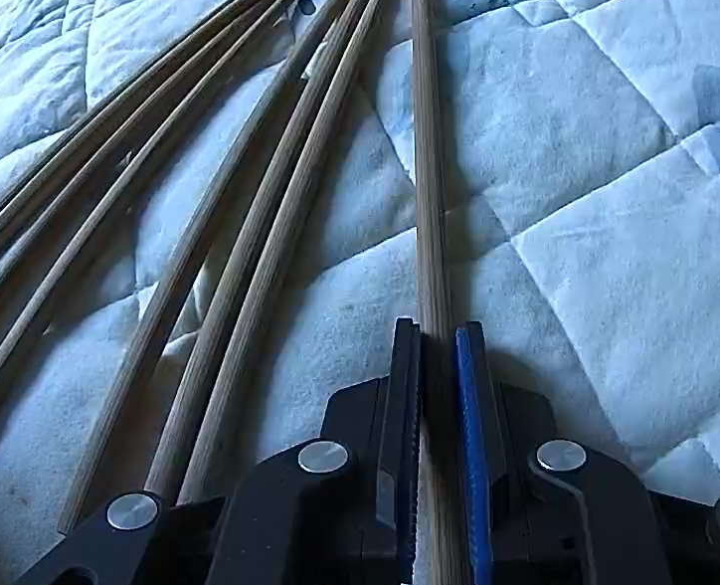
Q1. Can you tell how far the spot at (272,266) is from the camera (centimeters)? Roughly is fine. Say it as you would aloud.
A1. Fourteen centimetres.

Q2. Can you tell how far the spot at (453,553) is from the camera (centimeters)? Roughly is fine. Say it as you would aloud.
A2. Eleven centimetres.

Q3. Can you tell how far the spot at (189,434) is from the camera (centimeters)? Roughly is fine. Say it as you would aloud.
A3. Twelve centimetres.

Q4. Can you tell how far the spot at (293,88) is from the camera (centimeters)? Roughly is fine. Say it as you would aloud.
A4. Eighteen centimetres.

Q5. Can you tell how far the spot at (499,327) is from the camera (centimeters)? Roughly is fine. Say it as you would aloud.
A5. Thirteen centimetres.

